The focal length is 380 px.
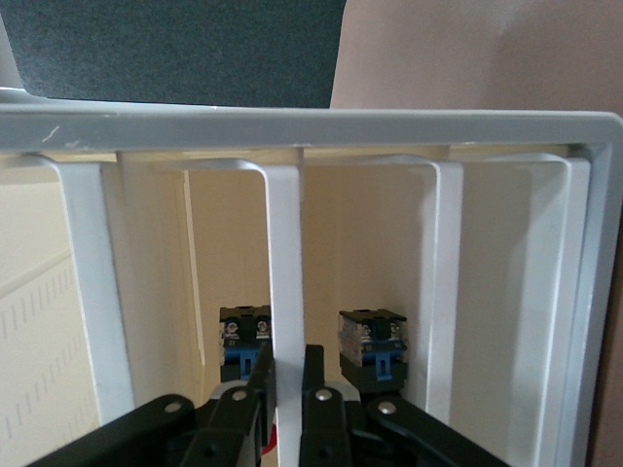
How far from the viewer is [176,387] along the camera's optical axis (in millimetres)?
191

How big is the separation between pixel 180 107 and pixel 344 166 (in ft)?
0.44

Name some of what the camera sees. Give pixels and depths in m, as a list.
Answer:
- white drawer handle bar [284, 264]: 0.138 m

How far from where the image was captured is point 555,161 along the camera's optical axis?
0.566 ft

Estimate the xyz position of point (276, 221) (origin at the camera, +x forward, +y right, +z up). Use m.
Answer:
(0.134, -0.013, 0.006)

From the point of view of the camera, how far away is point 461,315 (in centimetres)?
21.3

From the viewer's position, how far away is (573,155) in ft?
0.56

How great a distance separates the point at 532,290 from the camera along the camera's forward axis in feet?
0.65

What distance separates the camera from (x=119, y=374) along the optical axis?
0.420 ft

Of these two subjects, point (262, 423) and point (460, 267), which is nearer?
point (262, 423)

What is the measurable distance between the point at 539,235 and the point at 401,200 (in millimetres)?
73

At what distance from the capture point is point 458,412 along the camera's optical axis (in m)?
0.25

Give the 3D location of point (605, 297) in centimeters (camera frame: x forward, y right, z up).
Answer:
(18.0, 14.1, -2.9)

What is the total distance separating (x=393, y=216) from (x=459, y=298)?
52 mm

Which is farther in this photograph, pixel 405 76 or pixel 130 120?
pixel 405 76

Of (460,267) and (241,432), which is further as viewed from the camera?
(460,267)

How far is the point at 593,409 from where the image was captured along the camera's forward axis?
196 mm

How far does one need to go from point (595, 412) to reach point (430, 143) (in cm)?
17.2
